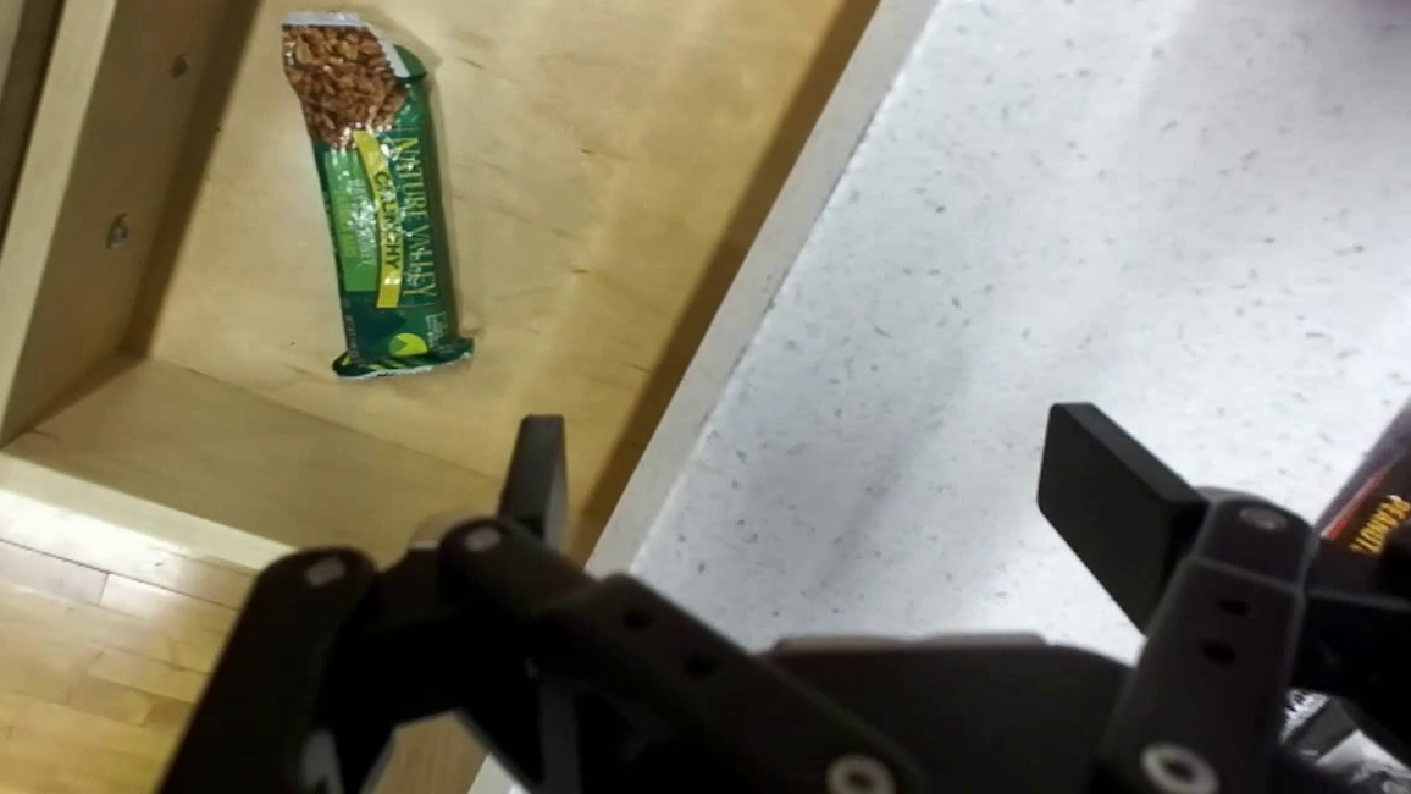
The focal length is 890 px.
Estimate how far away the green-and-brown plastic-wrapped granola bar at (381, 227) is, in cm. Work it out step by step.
Actual size ≈ 13.2 cm
Opposite edges: (347, 15), (405, 372)
Size in the image = √((405 - 347)² + (372 - 15)²) = 362 px
Distance from the camera = focal length · actual size / size in the image = 890 · 13.2 / 362 = 32.5 cm
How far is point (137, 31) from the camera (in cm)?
25.3
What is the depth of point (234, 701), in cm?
8.5
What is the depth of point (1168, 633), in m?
0.085
